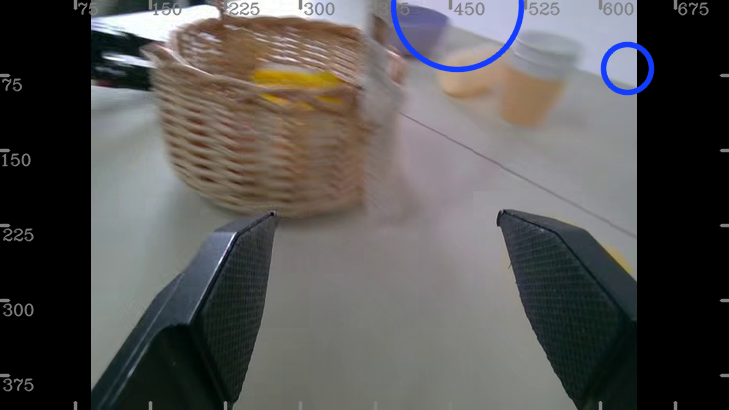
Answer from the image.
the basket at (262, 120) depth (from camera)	7.8 inches.
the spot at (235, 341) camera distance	2.7 inches.
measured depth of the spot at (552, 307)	2.9 inches.
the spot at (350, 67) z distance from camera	13.6 inches.
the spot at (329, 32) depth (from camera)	13.0 inches.
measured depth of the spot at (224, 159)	8.6 inches.
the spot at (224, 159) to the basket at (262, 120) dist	1.6 inches.
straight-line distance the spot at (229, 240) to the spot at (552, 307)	2.9 inches.
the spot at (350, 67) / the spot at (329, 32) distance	1.5 inches.
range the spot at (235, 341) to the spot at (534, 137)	16.3 inches.
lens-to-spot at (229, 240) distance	2.9 inches.
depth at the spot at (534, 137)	15.5 inches.
